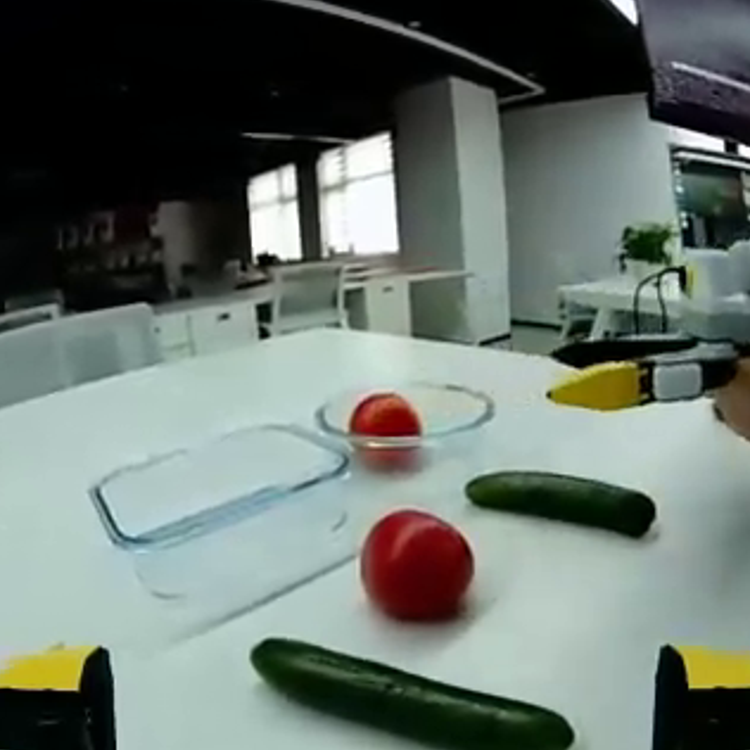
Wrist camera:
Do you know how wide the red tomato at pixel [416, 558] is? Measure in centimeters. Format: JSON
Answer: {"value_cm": 6.6}
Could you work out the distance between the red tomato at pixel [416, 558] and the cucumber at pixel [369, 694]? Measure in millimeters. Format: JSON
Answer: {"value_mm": 87}
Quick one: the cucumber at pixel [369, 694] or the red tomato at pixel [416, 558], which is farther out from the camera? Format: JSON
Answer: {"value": "red tomato"}
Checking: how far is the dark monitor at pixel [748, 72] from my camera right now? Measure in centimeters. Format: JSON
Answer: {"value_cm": 56.1}
